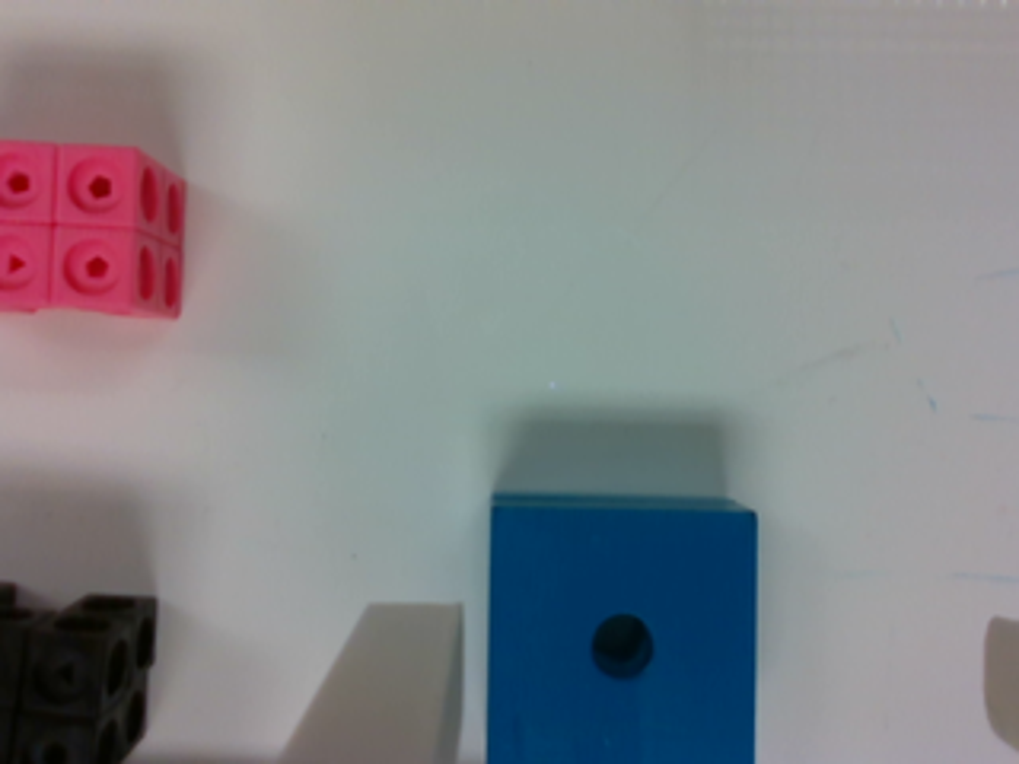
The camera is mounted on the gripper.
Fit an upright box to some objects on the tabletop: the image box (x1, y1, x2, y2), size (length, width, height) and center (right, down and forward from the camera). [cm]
- black cube block: [22, 614, 134, 719], [2.1, 2.0, 3.6], [-10.2, 6.8, 24.6] cm
- pink cube block: [51, 226, 182, 318], [2.1, 1.9, 3.5], [-9.7, -2.6, 24.8] cm
- pink cube block: [54, 146, 166, 239], [2.1, 1.9, 3.5], [-9.6, -4.5, 24.8] cm
- black cube block: [64, 595, 159, 668], [2.5, 1.4, 1.7], [-10.0, 6.2, 25.5] cm

